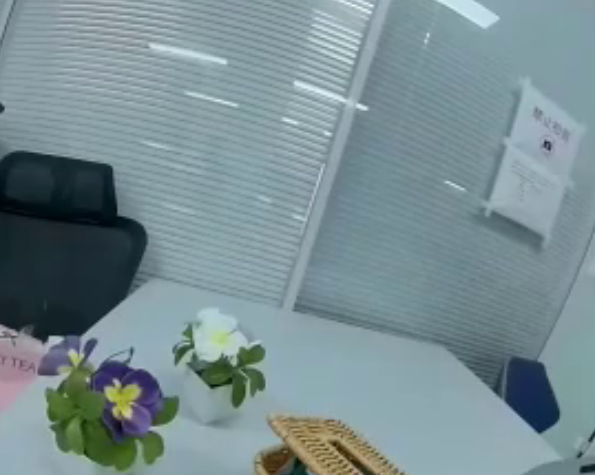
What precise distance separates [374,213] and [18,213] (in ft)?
3.267

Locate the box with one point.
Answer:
(343, 456)

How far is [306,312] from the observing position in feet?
3.373

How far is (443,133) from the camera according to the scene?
3.363 feet

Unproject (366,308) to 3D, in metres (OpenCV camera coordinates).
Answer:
(0.223, 0.223, 1.051)

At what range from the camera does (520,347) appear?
1.164 meters

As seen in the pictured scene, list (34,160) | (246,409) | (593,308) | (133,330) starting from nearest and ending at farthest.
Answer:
(246,409) → (133,330) → (34,160) → (593,308)

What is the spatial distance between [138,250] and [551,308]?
1.521m

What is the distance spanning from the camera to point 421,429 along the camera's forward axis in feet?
1.655

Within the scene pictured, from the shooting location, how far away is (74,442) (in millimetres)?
190

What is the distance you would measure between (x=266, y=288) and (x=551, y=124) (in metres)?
1.158

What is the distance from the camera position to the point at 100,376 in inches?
8.35

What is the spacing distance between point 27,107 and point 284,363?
3.388 feet

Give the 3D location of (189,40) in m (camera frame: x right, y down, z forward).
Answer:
(-0.292, -0.560, 0.891)

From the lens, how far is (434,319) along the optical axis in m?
1.088

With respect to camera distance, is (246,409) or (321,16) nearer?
(246,409)

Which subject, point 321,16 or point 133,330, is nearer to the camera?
point 133,330

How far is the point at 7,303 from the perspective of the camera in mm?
644
